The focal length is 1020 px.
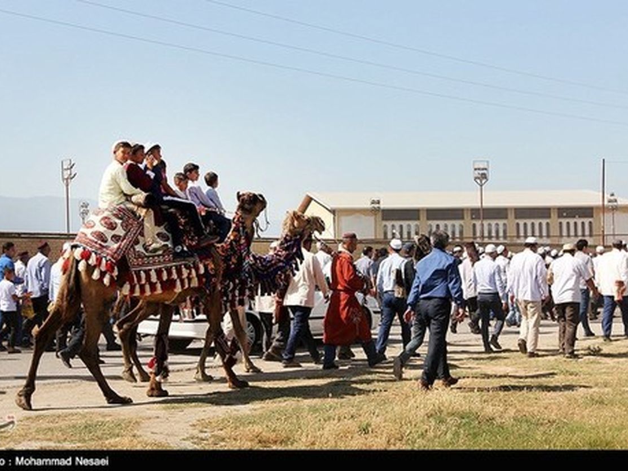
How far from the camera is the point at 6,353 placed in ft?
65.0

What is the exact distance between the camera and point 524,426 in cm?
969

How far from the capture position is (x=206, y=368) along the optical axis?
1641cm

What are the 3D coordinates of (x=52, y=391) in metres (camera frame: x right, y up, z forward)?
(-3.39, -2.02, 13.12)

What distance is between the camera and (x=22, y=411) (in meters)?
11.1

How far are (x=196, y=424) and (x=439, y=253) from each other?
428 centimetres

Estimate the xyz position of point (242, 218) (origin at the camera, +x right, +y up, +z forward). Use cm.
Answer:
(-99, 24, 1417)

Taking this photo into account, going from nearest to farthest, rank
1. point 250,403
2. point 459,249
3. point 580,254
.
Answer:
point 250,403 → point 580,254 → point 459,249

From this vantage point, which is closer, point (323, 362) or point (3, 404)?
point (3, 404)

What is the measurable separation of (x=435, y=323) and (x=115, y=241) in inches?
157

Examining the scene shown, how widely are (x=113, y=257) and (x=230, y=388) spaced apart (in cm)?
271

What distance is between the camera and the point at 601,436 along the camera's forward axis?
906cm

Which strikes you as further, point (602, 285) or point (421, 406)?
point (602, 285)

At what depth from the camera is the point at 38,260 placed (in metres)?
20.5

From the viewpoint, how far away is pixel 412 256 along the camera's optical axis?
1736 centimetres

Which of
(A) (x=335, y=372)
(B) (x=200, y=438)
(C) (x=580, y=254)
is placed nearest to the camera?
(B) (x=200, y=438)

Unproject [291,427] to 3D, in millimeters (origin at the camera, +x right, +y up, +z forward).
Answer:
(-210, -1782, 9436)

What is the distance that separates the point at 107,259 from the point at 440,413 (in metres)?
4.10

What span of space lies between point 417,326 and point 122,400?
13.6 feet

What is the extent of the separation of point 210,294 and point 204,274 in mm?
444

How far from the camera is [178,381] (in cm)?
1446

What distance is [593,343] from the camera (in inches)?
809
